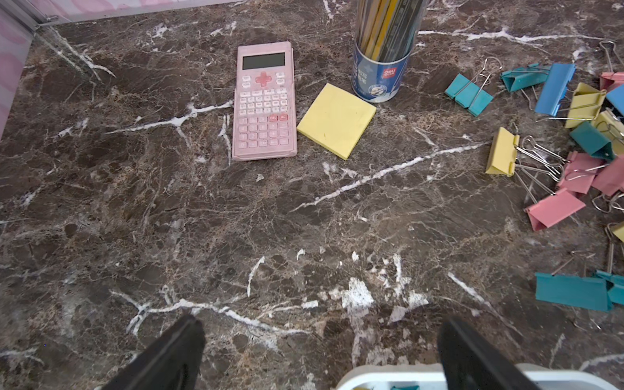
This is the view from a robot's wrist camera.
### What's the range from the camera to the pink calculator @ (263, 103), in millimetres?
About 344 mm.

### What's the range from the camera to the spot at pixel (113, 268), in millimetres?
About 322 mm.

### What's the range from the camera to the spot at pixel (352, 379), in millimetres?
About 215 mm.

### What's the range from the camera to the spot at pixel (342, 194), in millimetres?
About 320 mm.

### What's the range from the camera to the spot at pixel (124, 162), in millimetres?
About 357 mm.

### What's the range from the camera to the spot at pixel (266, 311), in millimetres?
About 295 mm.

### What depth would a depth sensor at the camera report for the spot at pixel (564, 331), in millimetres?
About 266 mm.

